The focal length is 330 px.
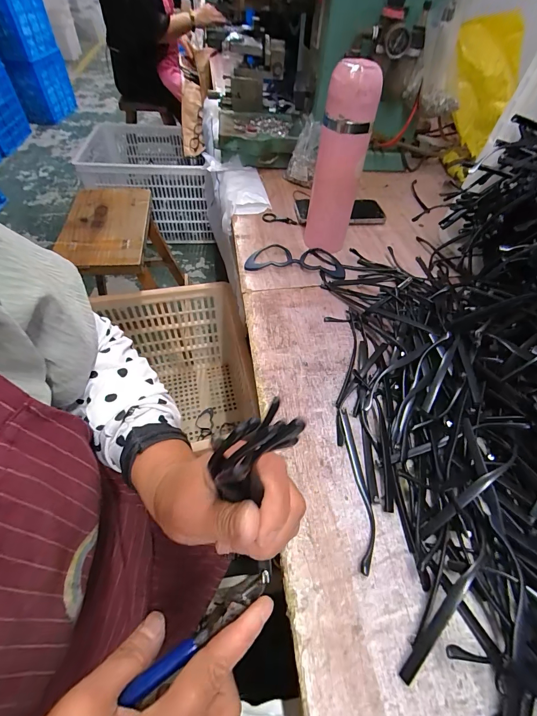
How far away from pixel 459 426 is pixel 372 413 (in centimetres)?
8.3

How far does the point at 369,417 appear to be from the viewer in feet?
1.145

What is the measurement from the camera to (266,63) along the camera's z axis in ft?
2.181

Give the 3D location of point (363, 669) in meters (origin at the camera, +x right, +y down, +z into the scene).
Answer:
(0.067, 0.213, 0.245)

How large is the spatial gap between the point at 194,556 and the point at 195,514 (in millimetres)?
354

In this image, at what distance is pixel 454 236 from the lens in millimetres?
526

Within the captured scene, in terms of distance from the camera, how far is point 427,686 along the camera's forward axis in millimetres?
242

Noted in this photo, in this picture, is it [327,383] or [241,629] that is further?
[327,383]

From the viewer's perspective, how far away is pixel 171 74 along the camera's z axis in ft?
4.807

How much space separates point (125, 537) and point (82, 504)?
7.31 inches

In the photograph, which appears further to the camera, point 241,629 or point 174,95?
point 174,95

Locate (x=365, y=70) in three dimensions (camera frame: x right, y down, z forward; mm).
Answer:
(107, -317, 323)

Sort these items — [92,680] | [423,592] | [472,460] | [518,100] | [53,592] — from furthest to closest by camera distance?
[518,100] > [472,460] > [423,592] > [53,592] > [92,680]

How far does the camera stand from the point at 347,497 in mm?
308

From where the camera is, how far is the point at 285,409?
0.352m

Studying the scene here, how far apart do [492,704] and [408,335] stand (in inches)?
11.97

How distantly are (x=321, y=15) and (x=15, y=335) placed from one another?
64.8 cm

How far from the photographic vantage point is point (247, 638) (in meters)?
0.202

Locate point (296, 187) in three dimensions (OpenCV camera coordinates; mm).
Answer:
(61, -360, 650)

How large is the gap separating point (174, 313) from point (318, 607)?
85.7 centimetres

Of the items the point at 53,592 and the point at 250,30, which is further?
the point at 250,30

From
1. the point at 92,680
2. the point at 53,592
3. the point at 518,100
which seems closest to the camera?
the point at 92,680

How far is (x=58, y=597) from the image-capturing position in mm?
237
